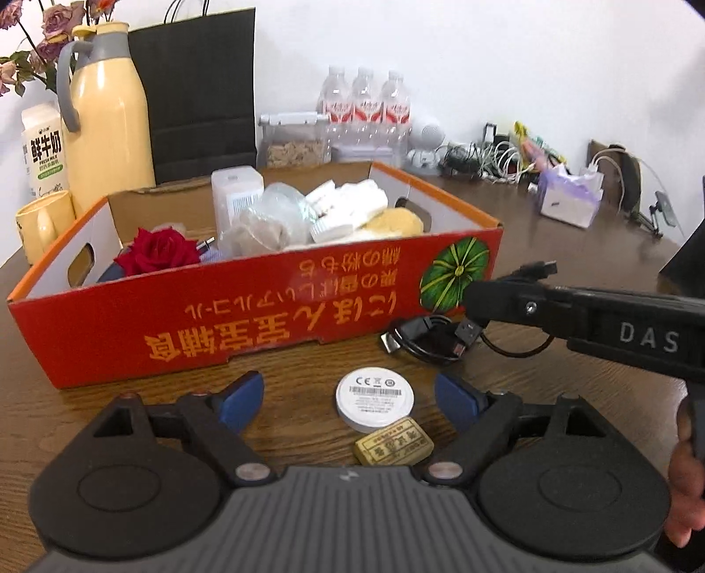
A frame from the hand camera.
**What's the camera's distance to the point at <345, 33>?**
About 0.528 metres from the camera.

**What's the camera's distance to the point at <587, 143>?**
About 0.852 metres from the camera.

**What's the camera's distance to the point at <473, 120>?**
About 0.716 metres from the camera.

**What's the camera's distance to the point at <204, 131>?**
About 0.470 metres from the camera.

